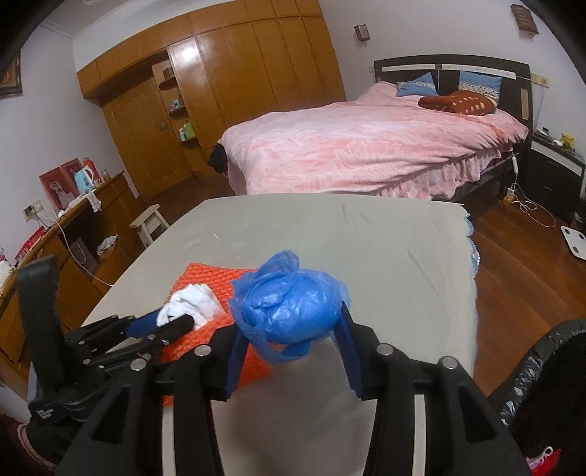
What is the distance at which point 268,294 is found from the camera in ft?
0.331

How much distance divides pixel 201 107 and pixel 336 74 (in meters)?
2.052

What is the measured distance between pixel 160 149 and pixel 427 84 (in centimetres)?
356.9

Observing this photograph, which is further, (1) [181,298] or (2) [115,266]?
(2) [115,266]

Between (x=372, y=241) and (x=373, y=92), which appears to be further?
(x=373, y=92)

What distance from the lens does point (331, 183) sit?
21.19 inches

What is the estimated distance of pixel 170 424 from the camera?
5.32 inches

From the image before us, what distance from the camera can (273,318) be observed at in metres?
0.094

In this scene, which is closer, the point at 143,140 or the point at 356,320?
the point at 356,320

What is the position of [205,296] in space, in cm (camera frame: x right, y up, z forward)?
(-8.1, -4.3, 19.3)

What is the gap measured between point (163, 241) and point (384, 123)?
0.832 meters

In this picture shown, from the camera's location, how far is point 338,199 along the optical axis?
0.366m

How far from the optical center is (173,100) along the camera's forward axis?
226.2 centimetres

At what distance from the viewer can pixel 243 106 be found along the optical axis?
8.210 feet

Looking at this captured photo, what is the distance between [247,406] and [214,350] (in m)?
0.117

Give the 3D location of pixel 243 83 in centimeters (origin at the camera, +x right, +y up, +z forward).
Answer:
(-66.2, 219.2, 231.3)

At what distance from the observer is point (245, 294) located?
0.347 feet
